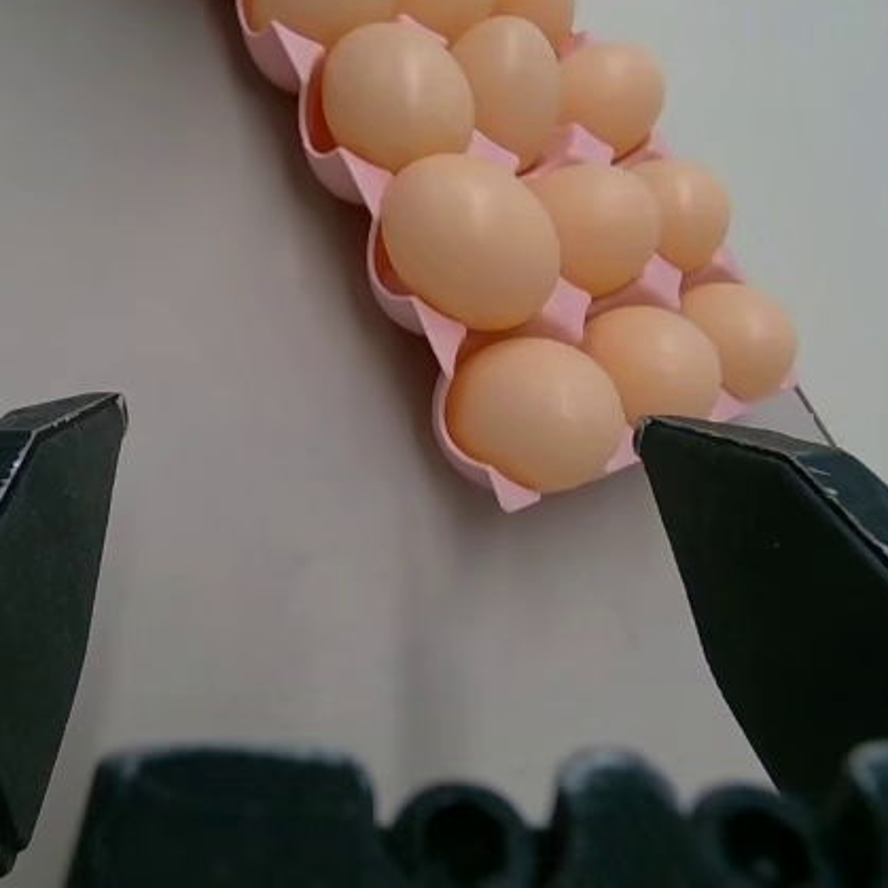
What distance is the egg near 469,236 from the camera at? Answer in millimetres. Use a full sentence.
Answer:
The range from the camera to the egg near 469,236 is 196 mm.
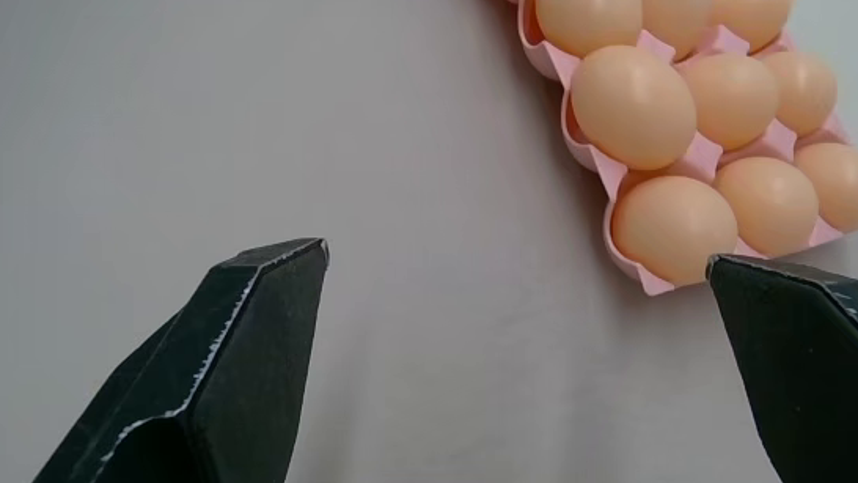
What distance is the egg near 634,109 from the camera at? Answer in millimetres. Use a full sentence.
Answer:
The range from the camera to the egg near 634,109 is 208 mm.
